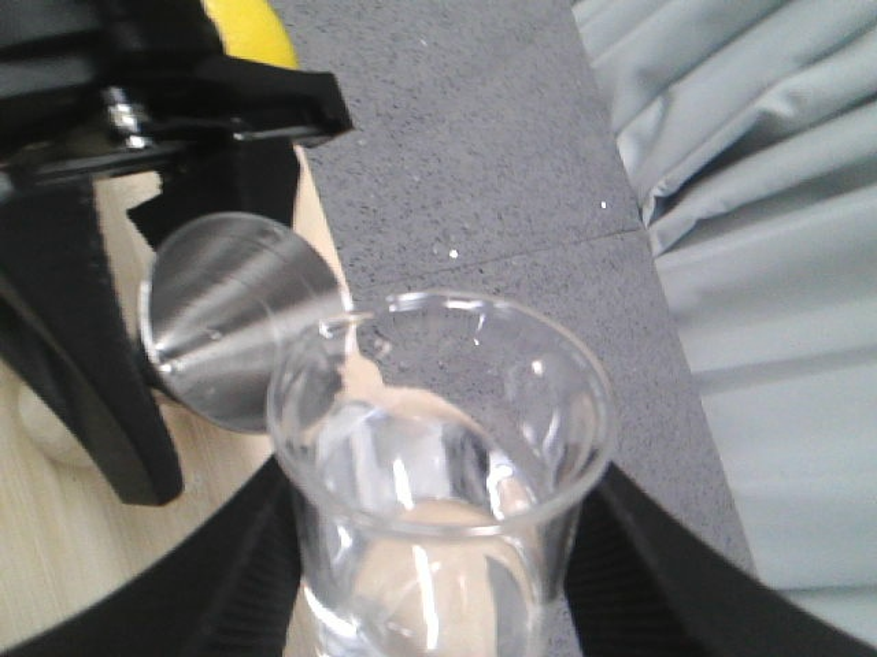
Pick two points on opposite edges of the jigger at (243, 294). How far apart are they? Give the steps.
Real span ~ 4.2 cm
Endpoints: (172, 396), (288, 230)
Span in the image = sqrt((288 - 172)**2 + (396 - 230)**2) = 203 px
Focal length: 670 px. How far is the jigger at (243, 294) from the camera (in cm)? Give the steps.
Distance = focal length * real span / span in the image = 670 * 4.2 / 203 = 13.9 cm
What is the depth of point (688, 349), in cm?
57.8
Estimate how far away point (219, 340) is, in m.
0.134
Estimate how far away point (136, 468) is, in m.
0.137
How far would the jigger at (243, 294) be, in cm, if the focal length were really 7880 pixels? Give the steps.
Distance = focal length * real span / span in the image = 7880 * 4.2 / 203 = 163.0 cm
